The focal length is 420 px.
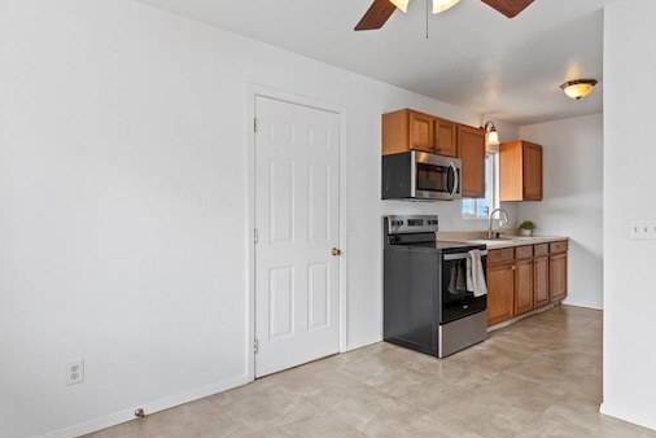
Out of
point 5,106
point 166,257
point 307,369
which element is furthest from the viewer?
point 307,369

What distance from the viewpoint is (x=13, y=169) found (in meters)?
2.13

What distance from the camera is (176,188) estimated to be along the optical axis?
2.62 metres

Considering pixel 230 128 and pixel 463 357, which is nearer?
pixel 230 128

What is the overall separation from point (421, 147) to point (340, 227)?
3.54 feet

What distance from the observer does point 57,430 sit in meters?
2.24

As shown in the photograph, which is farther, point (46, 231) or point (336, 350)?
point (336, 350)

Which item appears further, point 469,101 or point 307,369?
point 469,101

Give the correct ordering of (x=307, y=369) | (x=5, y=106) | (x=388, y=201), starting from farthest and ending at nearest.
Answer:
(x=388, y=201) > (x=307, y=369) > (x=5, y=106)

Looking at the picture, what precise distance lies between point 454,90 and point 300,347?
2.81 metres

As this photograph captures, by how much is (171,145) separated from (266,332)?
146 centimetres

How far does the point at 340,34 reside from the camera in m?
2.81

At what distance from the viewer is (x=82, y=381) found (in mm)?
2314

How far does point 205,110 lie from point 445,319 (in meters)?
2.43

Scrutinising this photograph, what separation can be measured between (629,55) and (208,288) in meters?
2.90

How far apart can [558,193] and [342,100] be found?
348cm

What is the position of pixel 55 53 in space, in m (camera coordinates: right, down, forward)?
(-1.42, -0.87, 2.23)

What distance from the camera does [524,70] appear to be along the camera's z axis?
3421 mm

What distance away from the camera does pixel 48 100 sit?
2215mm

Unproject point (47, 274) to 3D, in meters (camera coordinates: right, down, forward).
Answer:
(-1.44, 0.28, 2.21)

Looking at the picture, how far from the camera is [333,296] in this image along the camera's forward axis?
3.51 metres

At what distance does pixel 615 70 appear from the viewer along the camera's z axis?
2332 millimetres

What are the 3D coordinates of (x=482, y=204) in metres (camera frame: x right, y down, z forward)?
(1.96, -0.19, 5.15)
